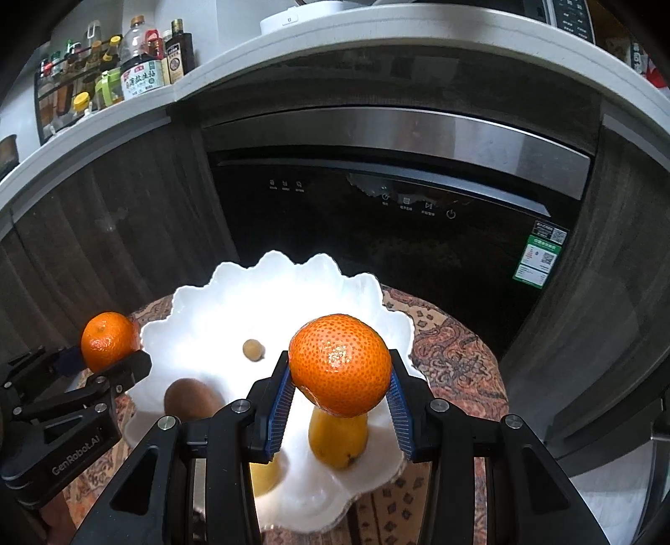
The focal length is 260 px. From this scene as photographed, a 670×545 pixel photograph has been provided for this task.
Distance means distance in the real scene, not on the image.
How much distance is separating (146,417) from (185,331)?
113 millimetres

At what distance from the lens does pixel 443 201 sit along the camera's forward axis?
26.6 cm

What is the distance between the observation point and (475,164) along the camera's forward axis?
0.717 ft

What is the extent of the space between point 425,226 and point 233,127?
1.111 ft

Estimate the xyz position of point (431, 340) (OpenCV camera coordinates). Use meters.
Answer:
(0.105, 0.059, 0.275)

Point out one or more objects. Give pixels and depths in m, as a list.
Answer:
- small tan fruit (253, 349): 0.260 m
- brown kiwi (191, 398): 0.188 m
- yellow fruit (264, 476): 0.148 m
- yellow-orange fruit (339, 440): 0.170 m

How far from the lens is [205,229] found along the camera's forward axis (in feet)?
1.745

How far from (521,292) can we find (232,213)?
53.5 cm

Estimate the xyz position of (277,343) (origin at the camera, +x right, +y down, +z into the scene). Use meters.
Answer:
(-0.069, 0.062, 0.282)

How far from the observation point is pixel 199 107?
13.30 inches

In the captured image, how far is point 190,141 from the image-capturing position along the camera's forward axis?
1.330 ft

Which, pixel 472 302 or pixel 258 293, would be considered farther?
pixel 472 302

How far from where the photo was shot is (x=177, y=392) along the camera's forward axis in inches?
7.49

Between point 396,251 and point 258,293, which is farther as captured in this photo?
point 396,251

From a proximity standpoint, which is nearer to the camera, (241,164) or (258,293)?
(258,293)

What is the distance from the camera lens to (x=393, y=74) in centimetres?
19.4

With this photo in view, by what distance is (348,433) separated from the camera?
173 millimetres

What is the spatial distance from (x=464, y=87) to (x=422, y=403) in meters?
0.266
